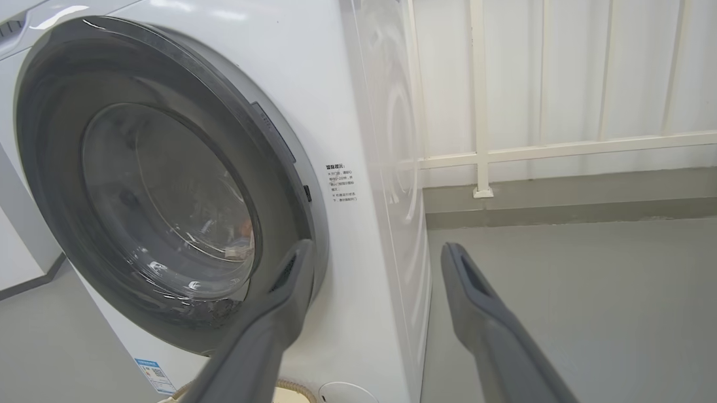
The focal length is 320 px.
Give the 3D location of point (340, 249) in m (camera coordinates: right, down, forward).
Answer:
(-0.021, 0.060, 0.396)

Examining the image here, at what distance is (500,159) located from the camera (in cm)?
101.7

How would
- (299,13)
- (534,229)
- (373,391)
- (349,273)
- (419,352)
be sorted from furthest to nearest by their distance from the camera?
1. (534,229)
2. (419,352)
3. (373,391)
4. (349,273)
5. (299,13)

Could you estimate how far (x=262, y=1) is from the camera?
1.000 ft

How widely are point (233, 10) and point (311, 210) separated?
0.709 feet

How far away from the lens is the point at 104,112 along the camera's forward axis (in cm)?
40.4

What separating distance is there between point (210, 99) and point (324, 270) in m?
0.23

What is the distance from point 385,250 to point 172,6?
356 mm

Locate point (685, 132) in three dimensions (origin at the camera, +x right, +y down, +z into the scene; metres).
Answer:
(0.994, -0.209, 0.902)

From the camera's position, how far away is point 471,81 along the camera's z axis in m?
0.97

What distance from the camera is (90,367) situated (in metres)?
0.83

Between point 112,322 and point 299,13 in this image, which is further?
point 112,322

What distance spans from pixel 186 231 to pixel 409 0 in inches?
33.68

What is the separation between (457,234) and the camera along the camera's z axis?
3.364 feet

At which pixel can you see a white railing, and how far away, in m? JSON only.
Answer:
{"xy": [571, 146], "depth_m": 0.976}

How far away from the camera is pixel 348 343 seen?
46.1 centimetres

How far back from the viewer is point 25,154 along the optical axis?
16.60 inches

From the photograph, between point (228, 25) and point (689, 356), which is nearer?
point (228, 25)
